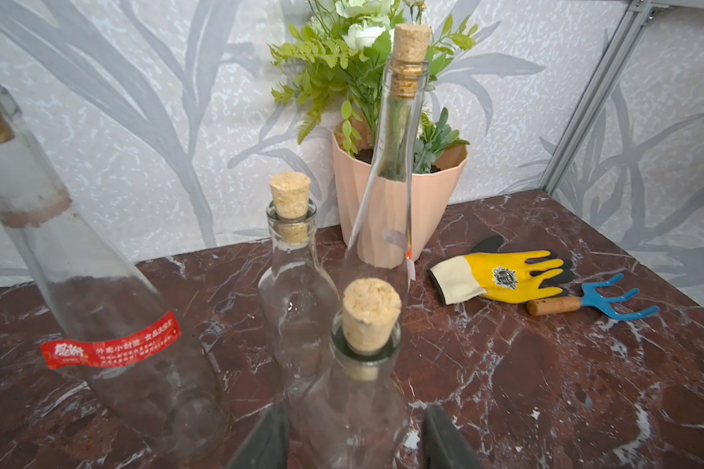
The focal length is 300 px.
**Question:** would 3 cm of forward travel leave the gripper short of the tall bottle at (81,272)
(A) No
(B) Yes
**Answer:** B

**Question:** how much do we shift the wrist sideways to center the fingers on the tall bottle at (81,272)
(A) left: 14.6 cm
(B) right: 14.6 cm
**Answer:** A

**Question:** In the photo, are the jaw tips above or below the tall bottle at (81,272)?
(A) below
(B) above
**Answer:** A

